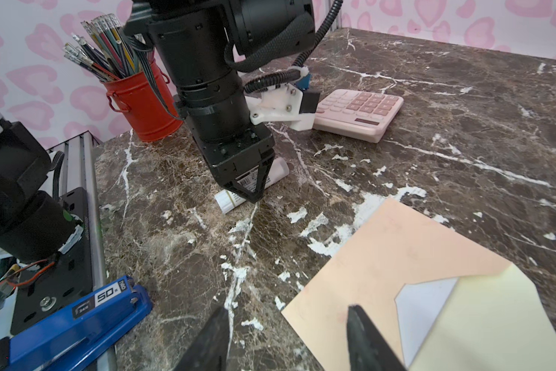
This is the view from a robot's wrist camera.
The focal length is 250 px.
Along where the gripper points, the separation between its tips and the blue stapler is 69 mm.
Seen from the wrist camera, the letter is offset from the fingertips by 110 mm to the right.
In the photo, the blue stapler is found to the left of the gripper.
